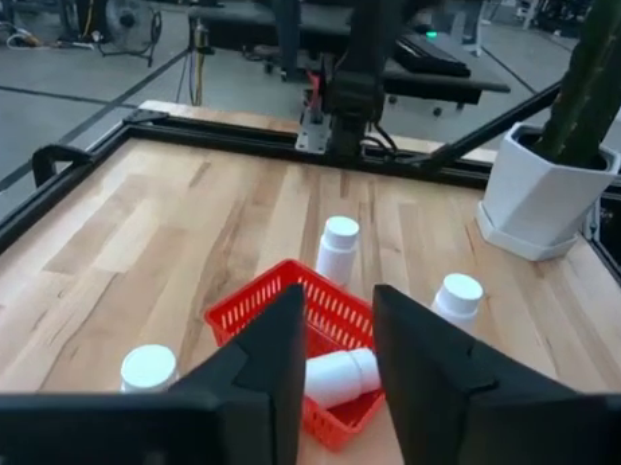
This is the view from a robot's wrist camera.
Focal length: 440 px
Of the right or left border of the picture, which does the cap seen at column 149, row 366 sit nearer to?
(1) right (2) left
(2)
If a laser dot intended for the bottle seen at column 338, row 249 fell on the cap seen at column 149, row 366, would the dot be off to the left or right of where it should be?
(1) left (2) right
(1)
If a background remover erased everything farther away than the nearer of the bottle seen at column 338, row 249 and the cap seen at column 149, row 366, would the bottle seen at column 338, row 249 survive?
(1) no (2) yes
(1)
